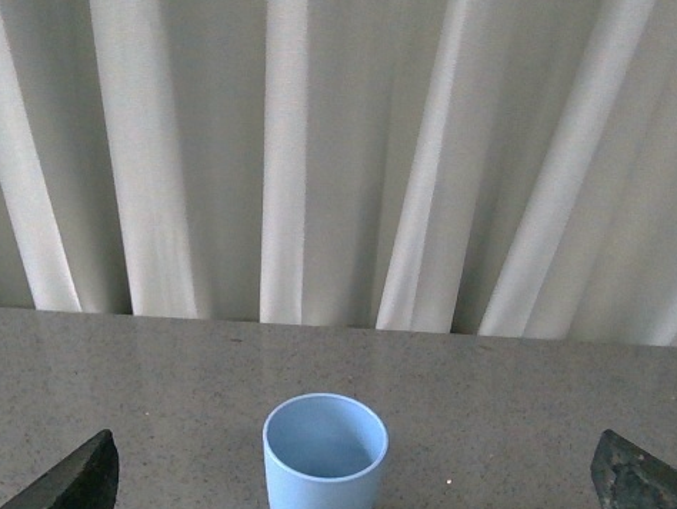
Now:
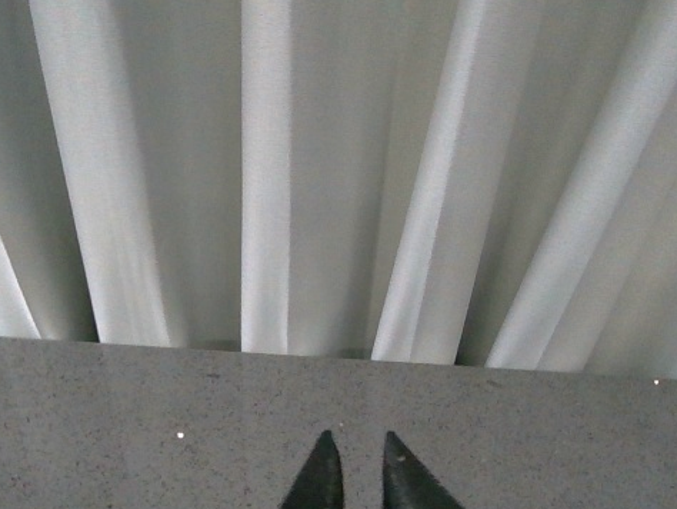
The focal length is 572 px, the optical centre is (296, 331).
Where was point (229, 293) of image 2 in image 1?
[249, 270]
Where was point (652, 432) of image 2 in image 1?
[624, 385]
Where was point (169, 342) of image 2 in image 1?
[196, 314]
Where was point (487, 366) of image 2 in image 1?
[479, 334]
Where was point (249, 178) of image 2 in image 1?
[270, 162]
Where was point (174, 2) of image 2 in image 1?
[211, 14]
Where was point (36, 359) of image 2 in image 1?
[79, 328]
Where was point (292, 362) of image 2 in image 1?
[305, 330]
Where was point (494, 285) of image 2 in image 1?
[484, 260]
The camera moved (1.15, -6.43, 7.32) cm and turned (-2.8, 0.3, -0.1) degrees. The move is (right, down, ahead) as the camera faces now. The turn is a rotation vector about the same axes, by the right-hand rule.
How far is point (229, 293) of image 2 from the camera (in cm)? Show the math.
Match in image 1: (249, 270)
Lens distortion: small
Corrected for the turn = (249, 270) rotated by (2.8, -0.3, 0.1) degrees = (246, 241)
Shift in y = 241 - 293 = -52 px
Pixels from centre = 241 - 331 = -90 px
Depth = (focal length × move down - pixels from centre × move ahead) / shift = (572 × (-6.43) - (-90) × 7.32) / (-52) = (-3677.96 - (-658.8)) / (-52) = -3019.16 / (-52) = 58.1 cm
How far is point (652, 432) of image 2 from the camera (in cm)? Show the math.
Match in image 1: (624, 385)
Lens distortion: small
Corrected for the turn = (624, 385) rotated by (2.8, -0.3, 0.1) degrees = (619, 357)
Shift in y = 357 - 432 = -75 px
Pixels from centre = 357 - 331 = 26 px
Depth = (focal length × move down - pixels from centre × move ahead) / shift = (572 × (-6.43) - 26 × 7.32) / (-75) = (-3677.96 - 190.32) / (-75) = -3868.28 / (-75) = 51.6 cm
